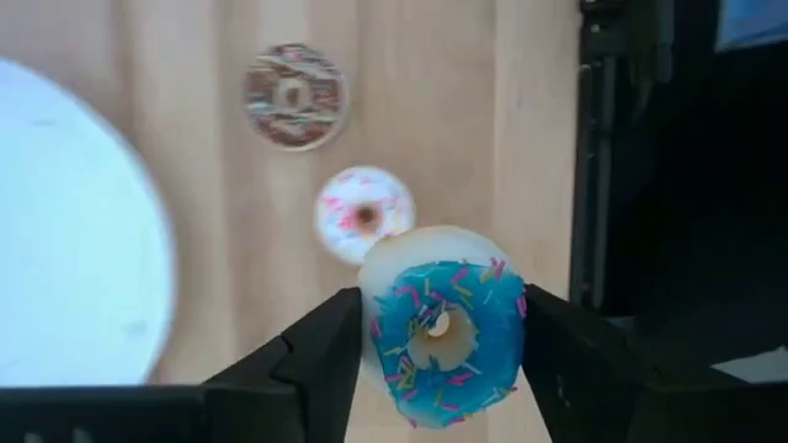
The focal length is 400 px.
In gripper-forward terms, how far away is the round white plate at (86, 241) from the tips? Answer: 86 millimetres
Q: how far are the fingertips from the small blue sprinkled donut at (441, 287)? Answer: 20 millimetres
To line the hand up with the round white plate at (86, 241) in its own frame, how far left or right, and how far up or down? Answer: 166 millimetres left, 20 millimetres down
